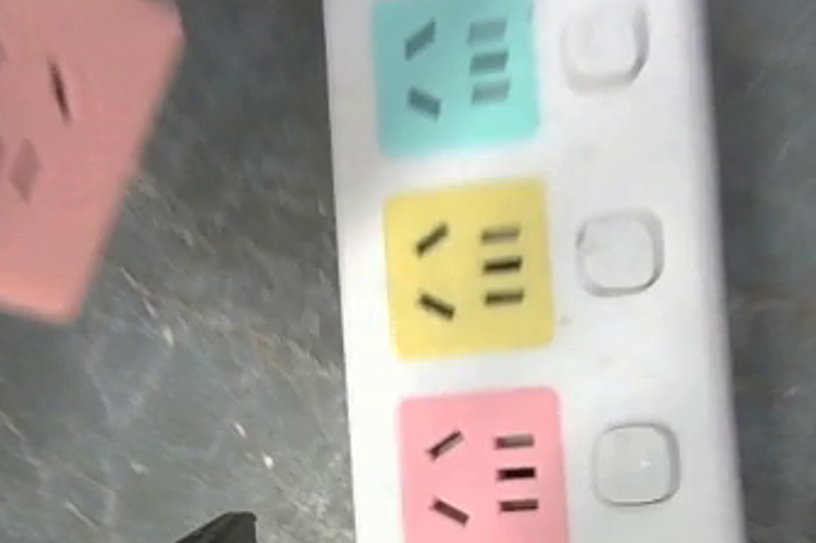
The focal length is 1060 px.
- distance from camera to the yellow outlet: 213 millimeters
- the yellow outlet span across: 34 millimeters
